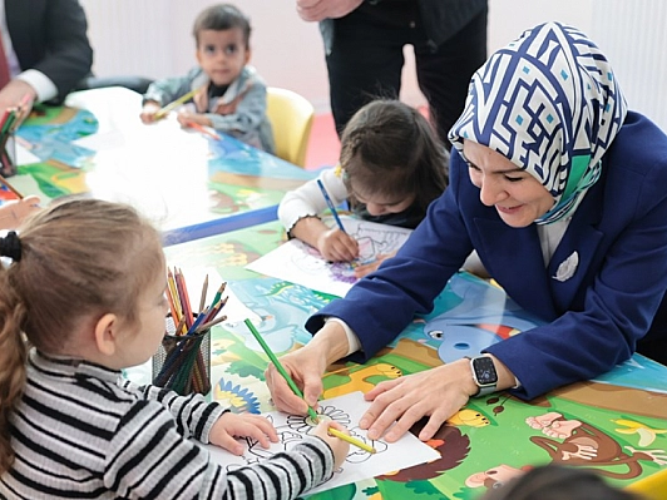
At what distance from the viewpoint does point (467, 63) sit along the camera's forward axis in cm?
256

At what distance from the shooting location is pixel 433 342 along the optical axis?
1665 millimetres

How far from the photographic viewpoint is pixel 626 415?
1.43 metres

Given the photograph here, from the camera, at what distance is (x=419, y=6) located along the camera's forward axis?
243 cm

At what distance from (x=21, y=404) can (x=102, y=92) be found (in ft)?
6.89

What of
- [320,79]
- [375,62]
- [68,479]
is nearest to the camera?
[68,479]

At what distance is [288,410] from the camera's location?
146 cm

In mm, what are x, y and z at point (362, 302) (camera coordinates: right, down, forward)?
(49, 87, 1679)

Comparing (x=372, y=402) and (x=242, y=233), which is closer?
(x=372, y=402)

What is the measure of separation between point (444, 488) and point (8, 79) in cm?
235

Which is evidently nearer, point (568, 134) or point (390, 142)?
point (568, 134)

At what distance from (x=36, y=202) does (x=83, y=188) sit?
164 mm

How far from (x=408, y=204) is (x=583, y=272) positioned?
0.58 meters

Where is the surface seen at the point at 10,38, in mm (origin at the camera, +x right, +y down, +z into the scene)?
(-995, -653, 3127)

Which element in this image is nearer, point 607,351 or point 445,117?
point 607,351

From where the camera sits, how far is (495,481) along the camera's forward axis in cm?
128

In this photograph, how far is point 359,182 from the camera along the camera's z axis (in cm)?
211

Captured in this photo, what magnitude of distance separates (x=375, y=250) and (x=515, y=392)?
0.64 m

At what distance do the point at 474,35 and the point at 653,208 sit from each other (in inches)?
44.6

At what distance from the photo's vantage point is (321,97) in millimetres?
5309

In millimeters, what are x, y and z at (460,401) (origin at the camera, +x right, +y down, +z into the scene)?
(184, 219, 1459)

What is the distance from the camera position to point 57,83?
297 centimetres

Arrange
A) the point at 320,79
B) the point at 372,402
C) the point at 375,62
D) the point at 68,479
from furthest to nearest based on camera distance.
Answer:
the point at 320,79 → the point at 375,62 → the point at 372,402 → the point at 68,479
